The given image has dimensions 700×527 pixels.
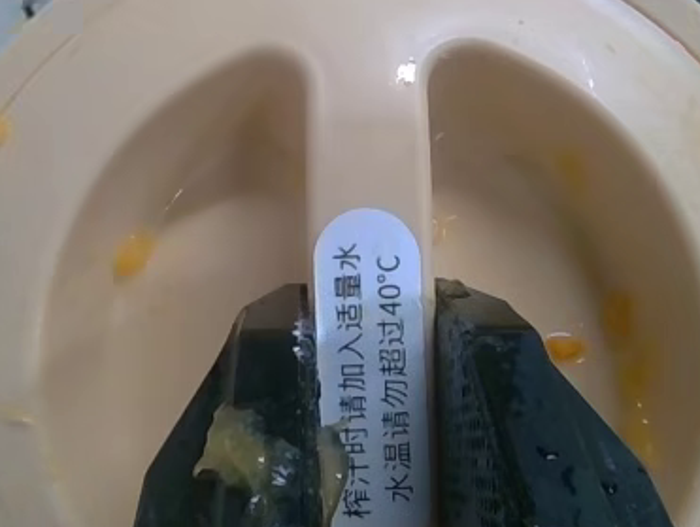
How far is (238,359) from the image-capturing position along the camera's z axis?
77mm

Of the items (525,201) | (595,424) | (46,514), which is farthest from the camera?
(525,201)

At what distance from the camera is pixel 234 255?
113mm

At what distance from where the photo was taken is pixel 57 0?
110 millimetres

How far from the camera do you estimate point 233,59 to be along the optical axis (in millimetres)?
106

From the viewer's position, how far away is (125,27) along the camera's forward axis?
0.356 feet

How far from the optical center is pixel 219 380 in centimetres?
7.4

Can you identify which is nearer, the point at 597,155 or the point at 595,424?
the point at 595,424

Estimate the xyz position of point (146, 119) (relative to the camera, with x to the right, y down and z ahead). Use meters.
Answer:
(-0.029, -0.021, 0.105)

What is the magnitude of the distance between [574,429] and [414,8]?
0.07 m

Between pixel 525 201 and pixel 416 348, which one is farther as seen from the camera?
pixel 525 201

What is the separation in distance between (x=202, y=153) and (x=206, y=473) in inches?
2.42

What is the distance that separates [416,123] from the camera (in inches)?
3.95

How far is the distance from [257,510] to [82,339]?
5.4cm

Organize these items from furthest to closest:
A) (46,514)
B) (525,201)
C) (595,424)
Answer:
(525,201) > (46,514) > (595,424)

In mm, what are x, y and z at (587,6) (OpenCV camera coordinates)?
(36, -39, 115)

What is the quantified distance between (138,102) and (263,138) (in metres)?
0.02

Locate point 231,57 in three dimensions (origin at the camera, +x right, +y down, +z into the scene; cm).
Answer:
(-1.7, -3.0, 10.6)

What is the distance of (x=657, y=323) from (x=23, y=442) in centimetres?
8.8

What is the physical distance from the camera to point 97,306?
10.7 centimetres

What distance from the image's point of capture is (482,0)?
0.366ft

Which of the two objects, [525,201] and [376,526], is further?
[525,201]

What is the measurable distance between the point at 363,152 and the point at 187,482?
5.1cm
